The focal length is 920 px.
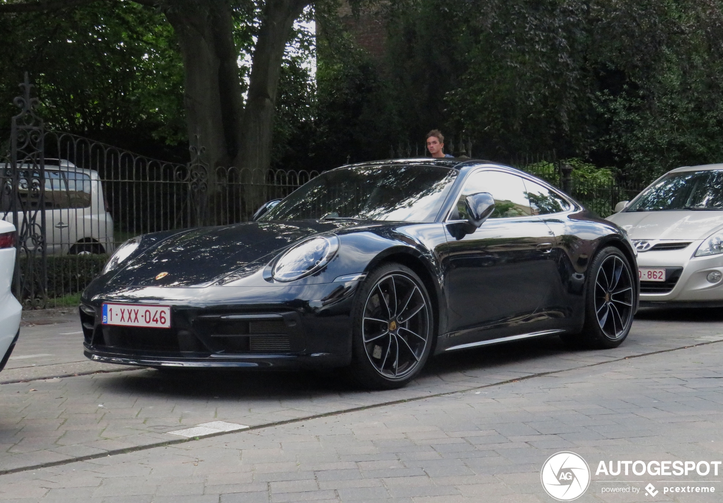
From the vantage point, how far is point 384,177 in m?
6.33

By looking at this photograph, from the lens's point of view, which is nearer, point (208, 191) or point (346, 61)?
point (208, 191)

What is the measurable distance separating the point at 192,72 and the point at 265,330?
11.7 meters

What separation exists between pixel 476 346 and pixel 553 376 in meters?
0.54

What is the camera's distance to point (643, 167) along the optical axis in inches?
806

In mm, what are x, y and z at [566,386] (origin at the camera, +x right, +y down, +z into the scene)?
(1249, 821, 5605)

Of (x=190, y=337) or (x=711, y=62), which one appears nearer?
(x=190, y=337)

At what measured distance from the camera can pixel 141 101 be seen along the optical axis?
94.8ft

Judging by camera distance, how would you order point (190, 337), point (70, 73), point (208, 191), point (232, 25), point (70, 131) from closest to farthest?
point (190, 337)
point (208, 191)
point (232, 25)
point (70, 73)
point (70, 131)

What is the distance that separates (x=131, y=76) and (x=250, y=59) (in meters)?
3.66

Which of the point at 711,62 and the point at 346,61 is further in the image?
the point at 346,61

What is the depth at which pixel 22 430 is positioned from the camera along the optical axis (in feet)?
14.6

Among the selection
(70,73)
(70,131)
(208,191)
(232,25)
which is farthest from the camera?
(70,131)

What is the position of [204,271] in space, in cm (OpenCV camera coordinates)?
(-87, 11, 512)

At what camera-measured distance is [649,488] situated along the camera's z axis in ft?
11.4

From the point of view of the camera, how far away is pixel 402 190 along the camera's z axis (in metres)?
6.12

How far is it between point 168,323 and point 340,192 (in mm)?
1846

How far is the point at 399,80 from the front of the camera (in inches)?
1139

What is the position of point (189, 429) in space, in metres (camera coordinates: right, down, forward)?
(-0.83, 0.86, 4.43)

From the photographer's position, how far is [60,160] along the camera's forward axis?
10547 millimetres

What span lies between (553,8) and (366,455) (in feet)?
44.6

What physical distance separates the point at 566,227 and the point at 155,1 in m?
9.18

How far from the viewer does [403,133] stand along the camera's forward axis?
2820 cm
